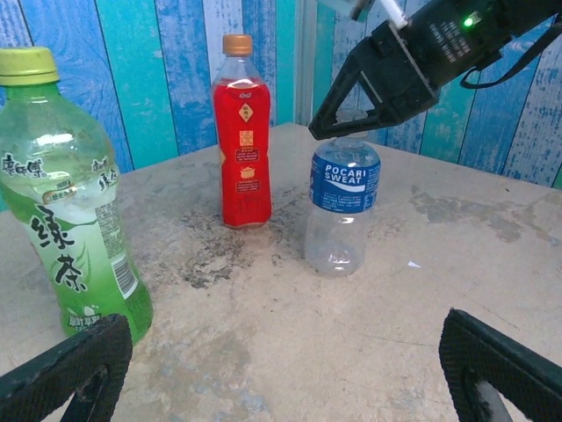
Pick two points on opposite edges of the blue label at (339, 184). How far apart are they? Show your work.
True size: about 6.0 cm
Edges: (311, 181), (376, 189)
Size in the image = sqrt((376 - 311)^2 + (189 - 181)^2) = 65 px
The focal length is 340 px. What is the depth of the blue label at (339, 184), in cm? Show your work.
Distance from the camera = focal length * true size / size in the image = 340 * 6.0 / 65 = 31.4 cm
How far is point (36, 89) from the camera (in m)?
0.186
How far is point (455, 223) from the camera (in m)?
0.451
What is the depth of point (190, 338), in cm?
28.7
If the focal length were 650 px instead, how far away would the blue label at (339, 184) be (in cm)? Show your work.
Distance from the camera = focal length * true size / size in the image = 650 * 6.0 / 65 = 60.0 cm
